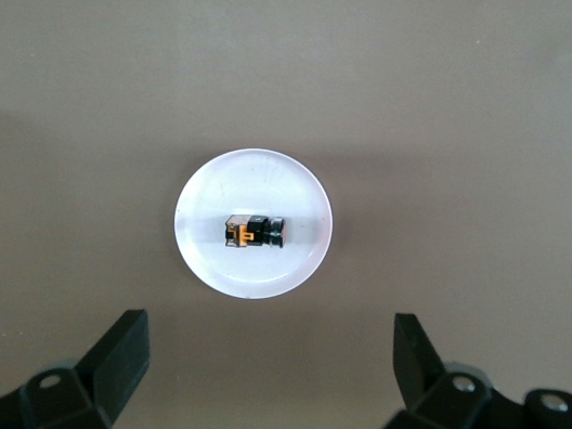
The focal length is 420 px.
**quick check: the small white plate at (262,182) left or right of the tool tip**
Left.

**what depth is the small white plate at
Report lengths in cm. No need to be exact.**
50 centimeters.

